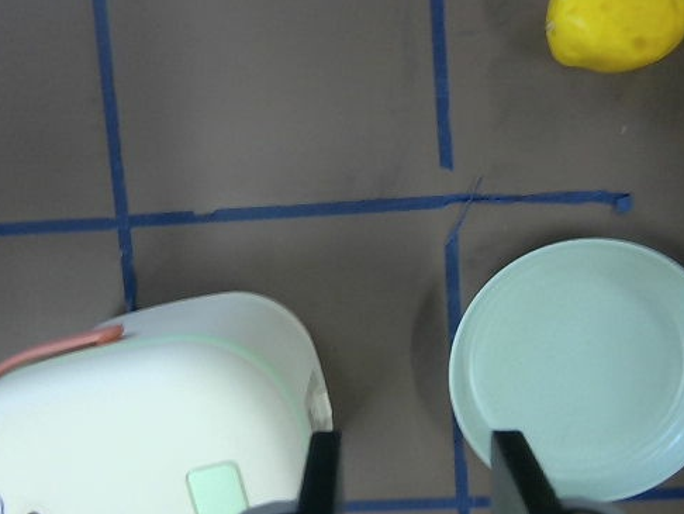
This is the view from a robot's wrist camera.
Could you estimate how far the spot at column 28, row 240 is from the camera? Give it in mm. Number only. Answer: 504
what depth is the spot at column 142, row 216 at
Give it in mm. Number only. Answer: 494
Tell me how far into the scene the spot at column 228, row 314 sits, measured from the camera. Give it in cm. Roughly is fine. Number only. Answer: 41
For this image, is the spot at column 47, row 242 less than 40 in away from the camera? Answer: Yes
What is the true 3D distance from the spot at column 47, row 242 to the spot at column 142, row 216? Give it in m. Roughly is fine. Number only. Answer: 0.08
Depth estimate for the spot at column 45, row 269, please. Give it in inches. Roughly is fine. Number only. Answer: 20
